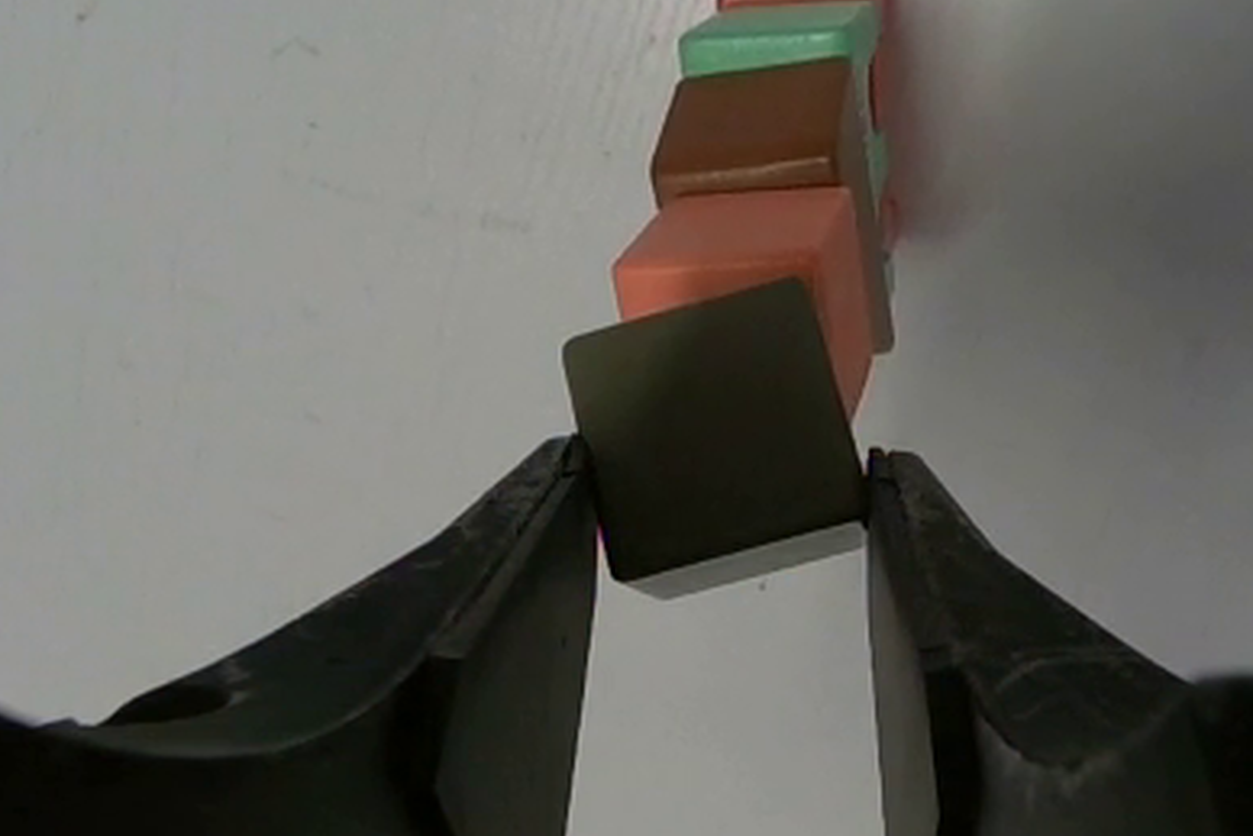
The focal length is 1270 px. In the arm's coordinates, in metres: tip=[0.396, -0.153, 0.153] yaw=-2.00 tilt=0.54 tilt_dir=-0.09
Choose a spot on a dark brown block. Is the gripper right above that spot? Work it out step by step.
Dark brown block: pixel (715, 427)
Where the gripper would land: (734, 477)
Error right in the image ≈ 0.000 m
Error up in the image ≈ 0.010 m
Image right, in the arm's axes = (cos(yaw), sin(yaw)) = (cos(-2.00), sin(-2.00)) = (-0.416, -0.909)
Image up, in the arm's axes = (-sin(yaw), cos(yaw)) = (0.909, -0.416)
Move = error right × image right + error up × image up = 0.000 × (-0.416, -0.909) + 0.010 × (0.909, -0.416) = (0.009, -0.004) m
New position = tip + move = (0.396, -0.153) + (0.009, -0.004) = (0.405, -0.157) m
Length of the move = √(0.009² + (-0.004)²) = 0.010 m
Lined up (within 0.02 m)? 0.010 < 0.02, so yes
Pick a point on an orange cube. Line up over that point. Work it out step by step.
Orange cube: pixel (734, 253)
Where the gripper would land: (734, 477)
Error right in the image ≈ -0.007 m
Error up in the image ≈ 0.018 m
Image right, in the arm's axes = (cos(yaw), sin(yaw)) = (cos(-2.00), sin(-2.00)) = (-0.416, -0.909)
Image up, in the arm's axes = (-sin(yaw), cos(yaw)) = (0.909, -0.416)
Move = error right × image right + error up × image up = -0.007 × (-0.416, -0.909) + 0.018 × (0.909, -0.416) = (0.019, -0.001) m
New position = tip + move = (0.396, -0.153) + (0.019, -0.001) = (0.415, -0.154) m
Length of the move = √(0.019² + (-0.001)²) = 0.019 m
Lined up already (within 0.02 m)? 0.019 < 0.02, so yes
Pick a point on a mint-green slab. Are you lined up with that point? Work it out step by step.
Mint-green slab: pixel (779, 40)
Where the gripper would land: (734, 477)
Error right in the image ≈ -0.011 m (measured in the arm's xy plane; from this camera angle, the point appears right of the landing spot)
Error up in the image ≈ 0.039 m
Image right, in the arm's axes = (cos(yaw), sin(yaw)) = (cos(-2.00), sin(-2.00)) = (-0.416, -0.909)
Image up, in the arm's axes = (-sin(yaw), cos(yaw)) = (0.909, -0.416)
Move = error right × image right + error up × image up = -0.011 × (-0.416, -0.909) + 0.039 × (0.909, -0.416) = (0.040, -0.006) m
New position = tip + move = (0.396, -0.153) + (0.040, -0.006) = (0.436, -0.159) m
Length of the move = √(0.040² + (-0.006)²) = 0.040 m
Lined up (within 0.02 m)? 0.040 ≥ 0.02, so no
